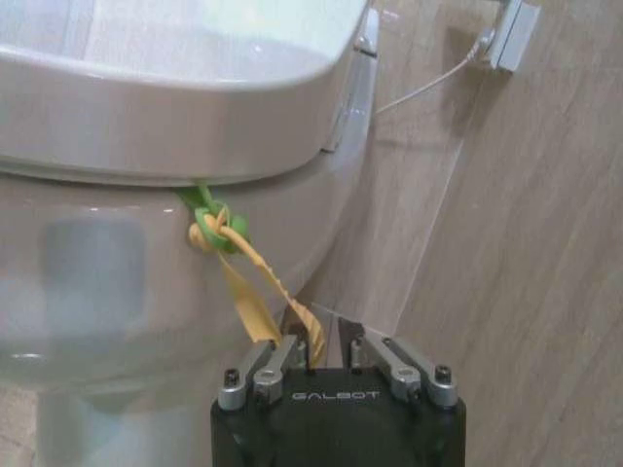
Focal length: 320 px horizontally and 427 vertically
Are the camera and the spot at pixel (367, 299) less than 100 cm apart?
yes
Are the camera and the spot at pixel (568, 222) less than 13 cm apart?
no
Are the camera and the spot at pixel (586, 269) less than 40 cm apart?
yes
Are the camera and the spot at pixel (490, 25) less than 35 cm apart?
no
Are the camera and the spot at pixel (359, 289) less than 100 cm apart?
yes
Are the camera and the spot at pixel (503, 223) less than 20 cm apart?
no
